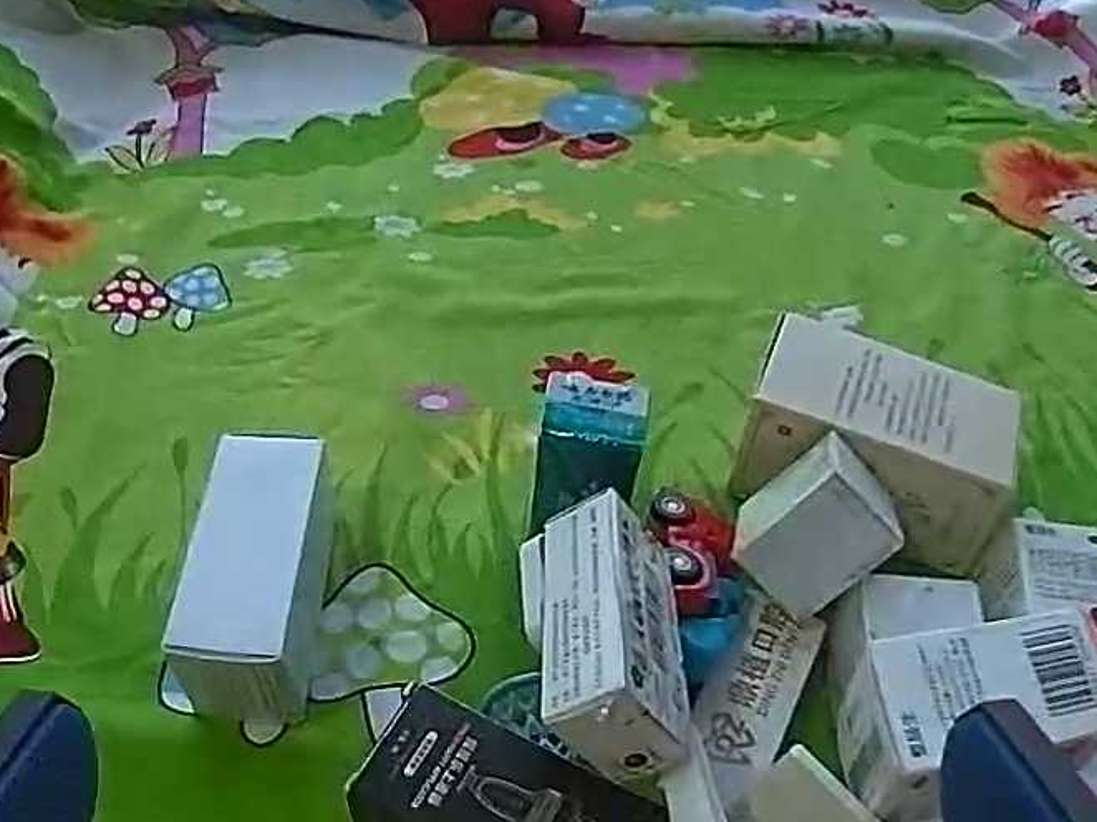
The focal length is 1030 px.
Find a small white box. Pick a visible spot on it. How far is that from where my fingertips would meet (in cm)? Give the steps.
Where the fingertips would meet: pixel (512, 673), depth ≈ 13.1 cm
Small white box: pixel (822, 527), depth ≈ 29.9 cm
Forward = object depth - fingertip depth = 29.9 - 13.1 = 16.8 cm
Right of the fingertips ≈ 9.4 cm
Down from the fingertips ≈ 0.2 cm
Straight-line distance = sqrt(forward^2 + right^2 + down^2) = sqrt(16.8^2 + 9.4^2 + 0.2^2) = 19.3 cm
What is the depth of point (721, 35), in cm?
60.7
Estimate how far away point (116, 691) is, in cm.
30.4
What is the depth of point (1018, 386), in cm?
41.8
